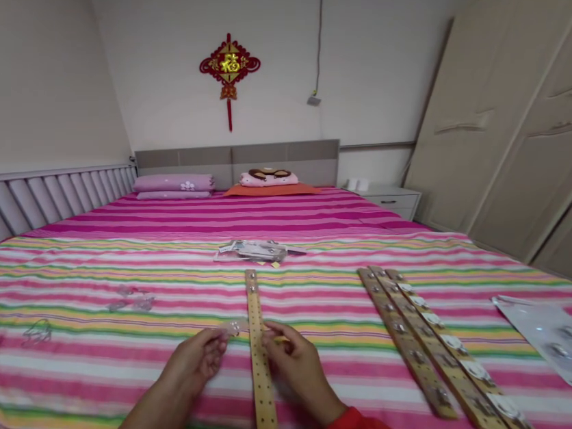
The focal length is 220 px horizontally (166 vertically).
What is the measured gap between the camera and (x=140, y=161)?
6.619 feet

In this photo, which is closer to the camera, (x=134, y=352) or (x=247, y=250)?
(x=134, y=352)

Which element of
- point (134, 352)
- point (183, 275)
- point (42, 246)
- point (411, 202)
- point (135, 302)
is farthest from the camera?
point (411, 202)

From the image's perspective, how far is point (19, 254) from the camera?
2.078 ft

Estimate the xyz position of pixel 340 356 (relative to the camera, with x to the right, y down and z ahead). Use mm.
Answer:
(94, 353, 452)

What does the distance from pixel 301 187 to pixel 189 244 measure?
4.114 feet

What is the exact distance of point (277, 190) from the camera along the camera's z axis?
1.807 meters

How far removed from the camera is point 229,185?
215.8cm

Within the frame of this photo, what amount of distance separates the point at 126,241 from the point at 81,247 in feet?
0.648

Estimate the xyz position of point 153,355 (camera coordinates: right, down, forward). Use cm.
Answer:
(-26.0, 38.0, 37.6)

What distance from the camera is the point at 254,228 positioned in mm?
1106

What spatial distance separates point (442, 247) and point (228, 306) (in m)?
0.832

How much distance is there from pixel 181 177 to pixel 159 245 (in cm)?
111.2

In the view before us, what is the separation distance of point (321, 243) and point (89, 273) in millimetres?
881

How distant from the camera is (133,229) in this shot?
101.0 cm

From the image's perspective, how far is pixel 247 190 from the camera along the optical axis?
177.9 centimetres

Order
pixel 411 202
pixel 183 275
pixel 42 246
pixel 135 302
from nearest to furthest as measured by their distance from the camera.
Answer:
pixel 135 302 → pixel 183 275 → pixel 42 246 → pixel 411 202

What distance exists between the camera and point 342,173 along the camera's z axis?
249.9 cm

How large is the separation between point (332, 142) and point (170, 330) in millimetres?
2337

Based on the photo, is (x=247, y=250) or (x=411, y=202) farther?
(x=411, y=202)

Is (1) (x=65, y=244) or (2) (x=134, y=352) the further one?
(1) (x=65, y=244)

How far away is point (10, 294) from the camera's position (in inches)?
17.49

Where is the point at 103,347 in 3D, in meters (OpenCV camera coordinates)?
(-0.375, 0.377, 0.364)
